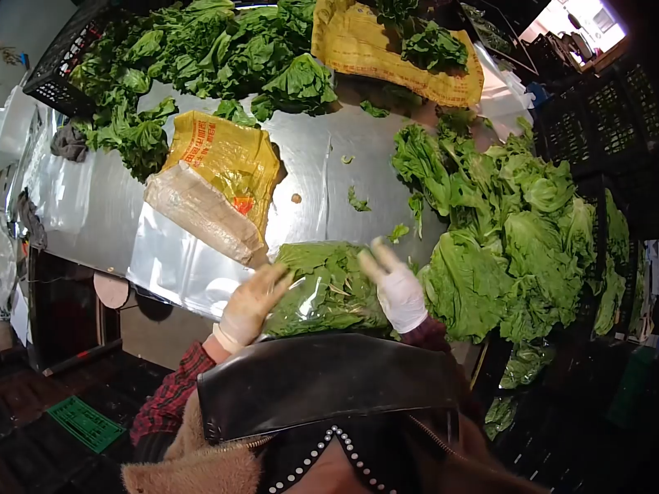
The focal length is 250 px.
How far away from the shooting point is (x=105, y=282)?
0.893 metres

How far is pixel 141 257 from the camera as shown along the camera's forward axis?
1.879ft

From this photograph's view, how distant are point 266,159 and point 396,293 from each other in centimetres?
44.8

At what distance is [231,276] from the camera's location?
23.35 inches

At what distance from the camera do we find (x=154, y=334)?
4.319ft

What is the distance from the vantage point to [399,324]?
0.406 m

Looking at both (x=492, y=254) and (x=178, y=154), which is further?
(x=178, y=154)

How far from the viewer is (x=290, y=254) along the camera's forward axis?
0.492 metres

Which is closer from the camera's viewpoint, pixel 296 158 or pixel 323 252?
pixel 323 252

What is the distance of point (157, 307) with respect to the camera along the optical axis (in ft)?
4.394

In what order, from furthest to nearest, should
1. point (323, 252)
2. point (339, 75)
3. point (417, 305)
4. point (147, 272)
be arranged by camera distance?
1. point (339, 75)
2. point (147, 272)
3. point (323, 252)
4. point (417, 305)

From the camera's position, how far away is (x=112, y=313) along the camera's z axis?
1231 mm

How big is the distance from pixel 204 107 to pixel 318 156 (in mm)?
394

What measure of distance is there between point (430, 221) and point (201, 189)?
0.598 meters

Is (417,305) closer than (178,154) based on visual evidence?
Yes

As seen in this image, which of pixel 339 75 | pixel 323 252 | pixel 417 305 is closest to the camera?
pixel 417 305

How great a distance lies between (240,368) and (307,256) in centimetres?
27.0

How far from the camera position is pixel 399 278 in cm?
40.2

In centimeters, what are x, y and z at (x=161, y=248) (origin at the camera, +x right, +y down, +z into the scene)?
(-45.4, 0.4, 58.0)

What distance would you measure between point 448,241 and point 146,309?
1.737 meters

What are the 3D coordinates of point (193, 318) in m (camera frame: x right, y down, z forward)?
(-0.802, 0.436, 1.315)

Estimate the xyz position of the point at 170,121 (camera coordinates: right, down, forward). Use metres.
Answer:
(-0.490, -0.405, 0.611)

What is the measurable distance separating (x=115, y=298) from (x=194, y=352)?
3.276 feet
